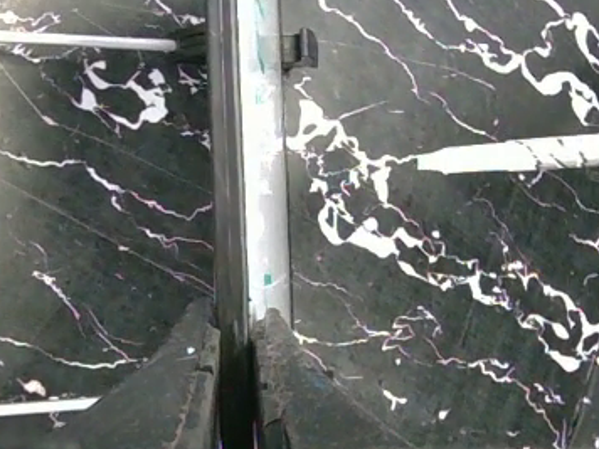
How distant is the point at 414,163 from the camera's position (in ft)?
1.31

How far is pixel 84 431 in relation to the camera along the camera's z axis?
79 millimetres

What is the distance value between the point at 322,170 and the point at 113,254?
0.378 ft

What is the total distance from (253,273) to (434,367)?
291 mm

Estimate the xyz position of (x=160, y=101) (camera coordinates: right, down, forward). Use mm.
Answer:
(-64, -56, 328)

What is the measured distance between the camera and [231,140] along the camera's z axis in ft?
0.42

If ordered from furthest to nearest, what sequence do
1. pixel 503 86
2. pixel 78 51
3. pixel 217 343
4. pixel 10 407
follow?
pixel 503 86 > pixel 78 51 > pixel 10 407 > pixel 217 343

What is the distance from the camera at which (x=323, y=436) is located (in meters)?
0.08

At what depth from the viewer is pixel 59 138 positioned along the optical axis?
30.4cm

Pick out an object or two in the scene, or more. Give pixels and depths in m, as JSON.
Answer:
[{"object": "whiteboard", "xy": [241, 74], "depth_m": 0.129}]

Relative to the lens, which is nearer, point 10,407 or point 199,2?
point 10,407

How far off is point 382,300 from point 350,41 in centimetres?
13.6

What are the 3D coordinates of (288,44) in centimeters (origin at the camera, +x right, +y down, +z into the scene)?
(-0.6, -8.8, 35.8)

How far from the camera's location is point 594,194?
0.47 meters

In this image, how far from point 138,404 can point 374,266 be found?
0.987ft

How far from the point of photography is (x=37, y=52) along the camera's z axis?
301 mm

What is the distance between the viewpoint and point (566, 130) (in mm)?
459

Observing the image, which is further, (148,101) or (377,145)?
(377,145)
